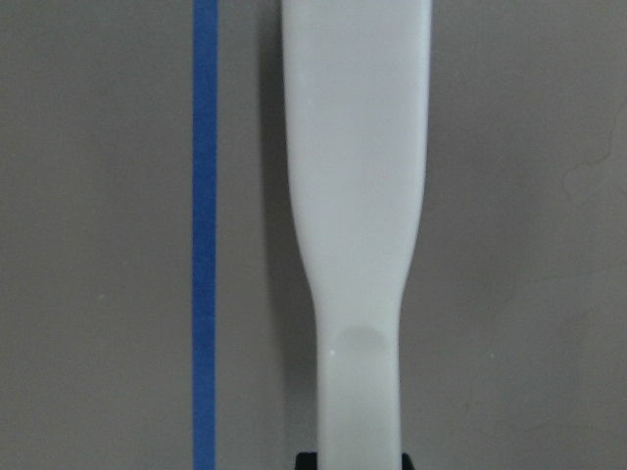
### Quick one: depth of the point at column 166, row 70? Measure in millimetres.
184 mm

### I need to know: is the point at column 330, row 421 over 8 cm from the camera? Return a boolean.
true

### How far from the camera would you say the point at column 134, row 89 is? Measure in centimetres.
18.5 cm

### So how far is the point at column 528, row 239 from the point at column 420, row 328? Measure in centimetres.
6.1 cm

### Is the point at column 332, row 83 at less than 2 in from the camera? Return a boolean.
false

